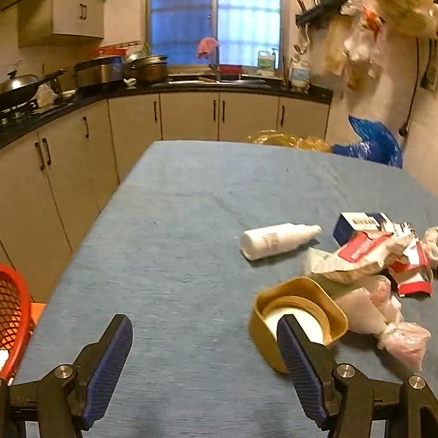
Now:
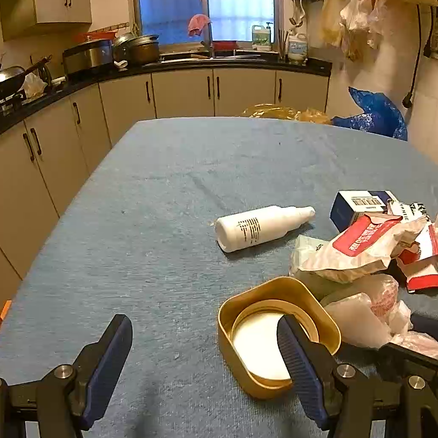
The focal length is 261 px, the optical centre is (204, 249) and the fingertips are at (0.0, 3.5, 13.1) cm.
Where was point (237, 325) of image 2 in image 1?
[265, 316]
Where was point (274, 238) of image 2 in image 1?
[289, 249]
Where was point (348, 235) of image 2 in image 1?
[349, 247]
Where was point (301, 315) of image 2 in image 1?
[313, 308]
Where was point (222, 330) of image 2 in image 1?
[258, 316]
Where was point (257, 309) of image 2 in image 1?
[279, 304]
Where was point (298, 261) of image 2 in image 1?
[309, 267]
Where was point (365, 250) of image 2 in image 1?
[364, 257]
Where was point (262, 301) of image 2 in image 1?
[283, 297]
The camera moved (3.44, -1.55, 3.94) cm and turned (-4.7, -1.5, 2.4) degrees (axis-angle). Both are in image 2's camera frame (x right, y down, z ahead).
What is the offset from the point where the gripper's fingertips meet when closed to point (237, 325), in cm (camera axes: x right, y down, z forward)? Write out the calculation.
Match in image 1: (265, 316)
Lens distortion: small
Without the rotation = (265, 316) rotated by (4.7, 1.5, -2.4) degrees = (273, 291)
Disparity in x = 273 - 237 = 36 px
Pixels from centre = 273 - 204 = 69 px
Depth = (focal length · move right - pixels from centre · move ahead) / disparity = (261 · 3.44 - 69 · 3.94) / 36 = (897.84 - 271.86) / 36 = 625.98 / 36 = 17.4 cm
Right of the camera ≈ 2.2 cm
Down from the camera ≈ 5.3 cm
From the fingertips = (right, down, depth) - fingertips = (2.2, 5.3, 17.4) - (0.0, 3.5, 13.1) = (2.2, 1.8, 4.3) cm
Would the fingertips close on that exact spot? no
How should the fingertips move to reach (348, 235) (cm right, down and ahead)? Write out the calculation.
Match in image 1: (349, 247)
Lens distortion: large, but it has little effect on this depth
Without the rotation = (349, 247) rotated by (4.7, 1.5, -2.4) degrees = (358, 219)
Disparity in y = 219 - 235 = -16 px
Pixels from centre = 219 - 249 = -30 px
Depth = (focal length · move down - pixels from centre · move ahead) / disparity = (261 · (-1.55) - (-30) · 3.94) / (-16) = (-404.55 - (-118.2)) / (-16) = -286.35 / (-16) = 17.9 cm
Right of the camera ≈ 11.0 cm
Down from the camera ≈ -1.1 cm
From the fingertips = (right, down, depth) - fingertips = (11.0, -1.1, 17.9) - (0.0, 3.5, 13.1) = (11.0, -4.6, 4.8) cm
Would the fingertips close on that exact spot? no
